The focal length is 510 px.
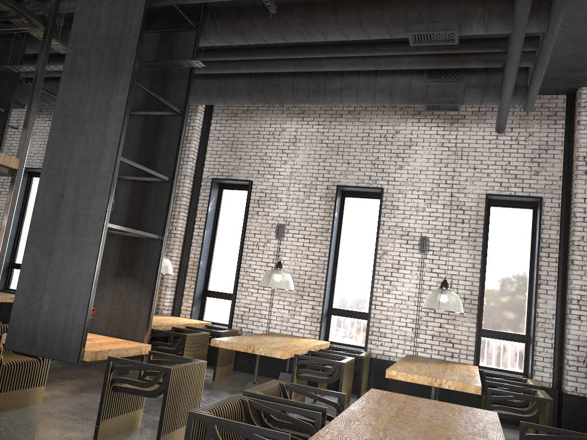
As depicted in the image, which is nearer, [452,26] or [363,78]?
[452,26]

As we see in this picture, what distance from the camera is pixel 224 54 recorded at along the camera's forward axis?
7.03 m

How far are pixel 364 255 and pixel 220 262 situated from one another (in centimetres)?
273

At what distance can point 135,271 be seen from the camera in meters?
5.47

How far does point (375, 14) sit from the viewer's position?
525cm

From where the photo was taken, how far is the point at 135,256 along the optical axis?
5.50 meters

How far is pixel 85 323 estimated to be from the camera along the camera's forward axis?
14.4 feet

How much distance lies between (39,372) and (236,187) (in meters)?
5.13

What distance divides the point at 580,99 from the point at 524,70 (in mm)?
1685

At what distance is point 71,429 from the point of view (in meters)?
4.60

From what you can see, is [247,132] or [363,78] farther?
[247,132]

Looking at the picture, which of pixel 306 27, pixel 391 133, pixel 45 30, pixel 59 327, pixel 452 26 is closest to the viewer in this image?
pixel 45 30

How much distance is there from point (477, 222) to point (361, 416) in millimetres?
5396

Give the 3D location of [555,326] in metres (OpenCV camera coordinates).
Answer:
(3.77, 1.68, 7.32)

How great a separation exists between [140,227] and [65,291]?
1235 millimetres

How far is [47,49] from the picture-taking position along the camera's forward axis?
305 cm

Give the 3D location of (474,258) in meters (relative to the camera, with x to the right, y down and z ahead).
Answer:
(2.80, 0.75, 7.86)

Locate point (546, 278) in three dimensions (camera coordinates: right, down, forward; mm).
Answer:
(3717, 1009, 7481)

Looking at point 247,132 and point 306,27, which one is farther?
point 247,132

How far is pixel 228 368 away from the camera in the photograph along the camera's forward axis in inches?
319

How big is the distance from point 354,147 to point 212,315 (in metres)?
4.01

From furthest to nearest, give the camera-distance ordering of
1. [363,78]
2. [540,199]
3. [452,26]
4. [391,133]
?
[391,133]
[540,199]
[363,78]
[452,26]

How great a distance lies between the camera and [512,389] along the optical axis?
5.96 m
